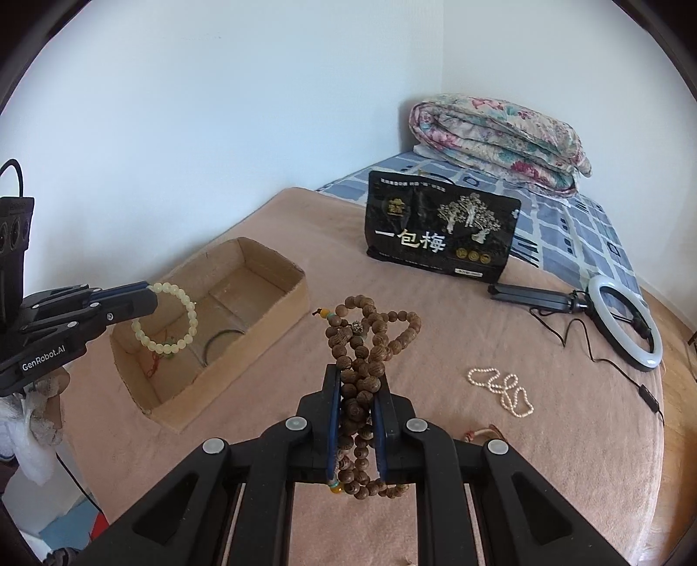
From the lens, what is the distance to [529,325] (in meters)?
0.345

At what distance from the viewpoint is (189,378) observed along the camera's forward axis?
0.285 meters

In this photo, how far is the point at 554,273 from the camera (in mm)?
450

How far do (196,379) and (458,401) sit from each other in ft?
0.917

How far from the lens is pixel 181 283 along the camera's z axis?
0.344 m

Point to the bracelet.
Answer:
(168,318)

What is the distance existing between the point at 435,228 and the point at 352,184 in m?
0.428

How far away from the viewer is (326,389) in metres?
0.098

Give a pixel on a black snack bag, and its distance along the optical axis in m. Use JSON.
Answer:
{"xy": [440, 227], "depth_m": 0.384}

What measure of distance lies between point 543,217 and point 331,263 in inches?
27.33

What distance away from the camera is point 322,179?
72.7 cm

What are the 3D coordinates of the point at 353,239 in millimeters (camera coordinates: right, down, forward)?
(5, -118, 493)

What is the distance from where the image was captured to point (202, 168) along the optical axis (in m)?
0.420

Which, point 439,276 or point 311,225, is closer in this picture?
point 439,276

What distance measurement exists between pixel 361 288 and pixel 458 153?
0.842m

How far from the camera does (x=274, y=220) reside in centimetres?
54.4

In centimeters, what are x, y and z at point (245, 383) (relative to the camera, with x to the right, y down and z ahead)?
(-12.5, 9.6, 29.1)

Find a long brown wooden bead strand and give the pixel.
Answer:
[366, 344]

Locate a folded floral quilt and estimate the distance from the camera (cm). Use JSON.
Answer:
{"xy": [497, 135], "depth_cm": 74.7}

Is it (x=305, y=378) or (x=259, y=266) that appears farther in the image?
(x=259, y=266)

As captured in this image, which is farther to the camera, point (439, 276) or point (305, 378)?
point (439, 276)

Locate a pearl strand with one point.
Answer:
(501, 388)

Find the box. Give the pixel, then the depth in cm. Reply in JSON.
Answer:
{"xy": [262, 331], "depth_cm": 29.1}
